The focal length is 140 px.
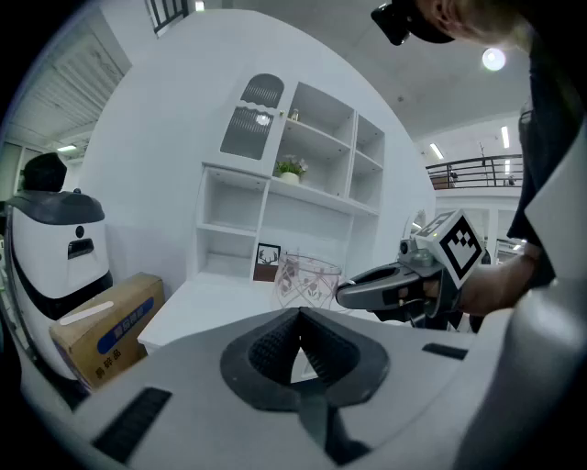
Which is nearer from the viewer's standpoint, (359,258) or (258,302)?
(258,302)

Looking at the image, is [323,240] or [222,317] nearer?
[222,317]

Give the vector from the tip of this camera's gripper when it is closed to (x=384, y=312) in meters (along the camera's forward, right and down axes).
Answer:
(0.059, 0.125, 0.060)

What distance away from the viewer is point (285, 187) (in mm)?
657

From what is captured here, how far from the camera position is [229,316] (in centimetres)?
38.7

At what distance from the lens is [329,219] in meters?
0.967

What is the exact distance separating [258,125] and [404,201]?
1.528 metres

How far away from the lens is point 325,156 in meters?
0.825

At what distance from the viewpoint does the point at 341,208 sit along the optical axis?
0.875 metres

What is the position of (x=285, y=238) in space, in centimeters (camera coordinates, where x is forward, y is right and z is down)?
(88.4, -6.1, 1.4)

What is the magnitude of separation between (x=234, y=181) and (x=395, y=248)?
5.157ft

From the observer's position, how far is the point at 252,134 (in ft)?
1.663

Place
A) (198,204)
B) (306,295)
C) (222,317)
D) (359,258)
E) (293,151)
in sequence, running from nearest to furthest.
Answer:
(306,295) → (222,317) → (198,204) → (293,151) → (359,258)

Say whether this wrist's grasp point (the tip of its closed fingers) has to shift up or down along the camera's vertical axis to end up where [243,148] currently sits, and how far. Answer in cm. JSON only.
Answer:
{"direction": "up", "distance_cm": 42.3}

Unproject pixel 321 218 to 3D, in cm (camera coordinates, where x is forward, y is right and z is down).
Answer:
(94.7, 18.3, -11.9)

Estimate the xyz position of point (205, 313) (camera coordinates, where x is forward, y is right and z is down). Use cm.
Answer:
(36.2, -28.4, 24.7)

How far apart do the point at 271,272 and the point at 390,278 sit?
25.36 inches

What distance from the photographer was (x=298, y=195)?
0.759 m

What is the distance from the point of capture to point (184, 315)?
0.318 meters

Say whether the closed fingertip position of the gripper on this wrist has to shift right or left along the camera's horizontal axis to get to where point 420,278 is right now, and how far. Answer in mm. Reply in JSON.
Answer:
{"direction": "right", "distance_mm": 134}

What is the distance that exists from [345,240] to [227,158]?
0.929 m

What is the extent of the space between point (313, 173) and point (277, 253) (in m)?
0.574

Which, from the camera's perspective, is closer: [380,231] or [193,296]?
[193,296]

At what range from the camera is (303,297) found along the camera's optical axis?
0.492ft

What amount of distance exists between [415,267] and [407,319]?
0.085 meters

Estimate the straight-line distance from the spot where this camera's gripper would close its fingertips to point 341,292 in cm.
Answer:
8.1

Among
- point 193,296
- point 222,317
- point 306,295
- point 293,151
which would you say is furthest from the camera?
point 293,151
